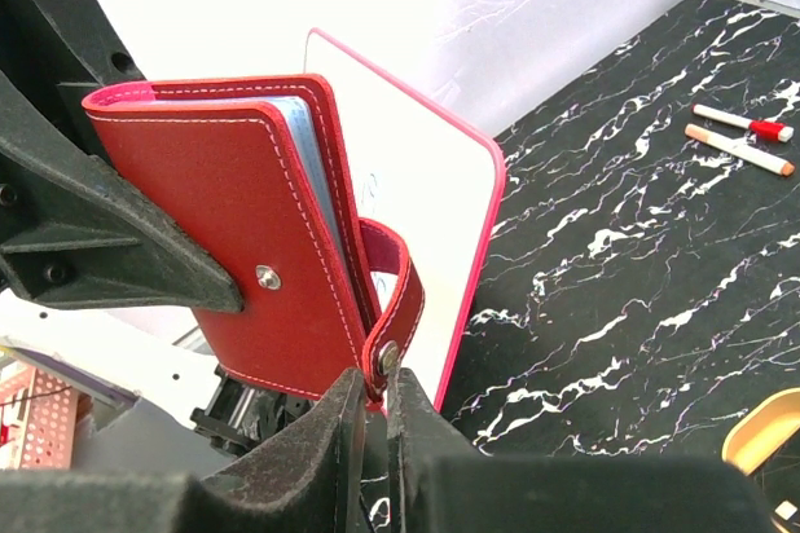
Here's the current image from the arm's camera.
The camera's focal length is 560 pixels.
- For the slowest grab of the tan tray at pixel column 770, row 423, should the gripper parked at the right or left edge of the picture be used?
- left
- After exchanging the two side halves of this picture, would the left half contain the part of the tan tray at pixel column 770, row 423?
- yes
